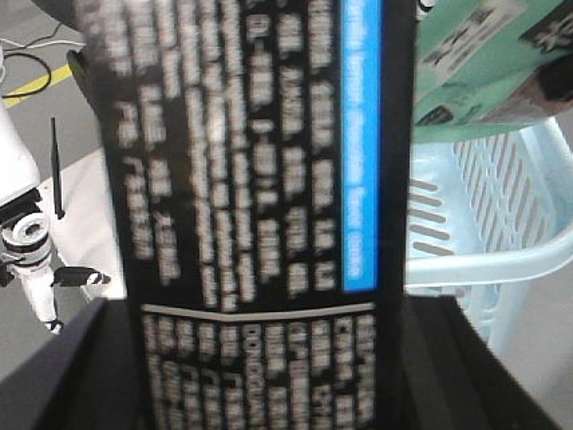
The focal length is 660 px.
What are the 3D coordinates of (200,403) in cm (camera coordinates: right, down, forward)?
(-1.1, 2.3, 8.3)

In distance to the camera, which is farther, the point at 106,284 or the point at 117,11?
the point at 106,284

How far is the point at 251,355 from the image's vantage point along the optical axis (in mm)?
79

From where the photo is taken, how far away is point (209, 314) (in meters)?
0.08

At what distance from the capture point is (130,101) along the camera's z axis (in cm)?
6.8

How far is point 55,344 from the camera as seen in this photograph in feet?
0.31

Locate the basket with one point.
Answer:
(505, 194)

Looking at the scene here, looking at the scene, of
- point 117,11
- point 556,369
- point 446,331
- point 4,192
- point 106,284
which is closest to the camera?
point 117,11

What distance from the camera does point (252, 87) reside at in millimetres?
66

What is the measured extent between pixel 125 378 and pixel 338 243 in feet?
0.13

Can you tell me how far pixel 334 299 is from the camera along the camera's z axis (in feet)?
0.25

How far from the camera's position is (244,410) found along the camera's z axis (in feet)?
0.27

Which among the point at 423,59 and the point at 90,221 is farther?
the point at 90,221

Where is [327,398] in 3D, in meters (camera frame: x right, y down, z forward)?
(0.005, 0.022, 0.083)

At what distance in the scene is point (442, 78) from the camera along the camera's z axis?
26.3 cm

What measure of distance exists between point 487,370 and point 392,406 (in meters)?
0.01

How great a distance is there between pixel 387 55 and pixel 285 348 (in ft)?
0.12
